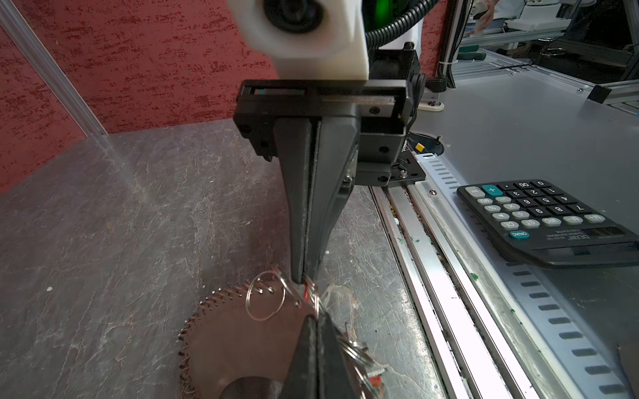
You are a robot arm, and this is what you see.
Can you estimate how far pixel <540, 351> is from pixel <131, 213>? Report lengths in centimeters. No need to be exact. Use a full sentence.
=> The vector from pixel <131, 213> to pixel <540, 351> has a length of 53 centimeters.
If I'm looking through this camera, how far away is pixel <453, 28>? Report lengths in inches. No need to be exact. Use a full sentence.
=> The camera is separated from pixel <453, 28> by 22 inches.
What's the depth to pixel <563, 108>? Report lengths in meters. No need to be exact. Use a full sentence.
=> In this image, the depth of pixel <563, 108> is roughly 0.46 meters.
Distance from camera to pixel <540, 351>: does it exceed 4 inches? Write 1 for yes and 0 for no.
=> 1
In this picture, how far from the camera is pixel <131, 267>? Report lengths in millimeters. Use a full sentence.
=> Pixel <131, 267> appears at a camera distance of 289 millimeters.
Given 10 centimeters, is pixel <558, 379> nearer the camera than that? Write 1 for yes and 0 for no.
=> 0
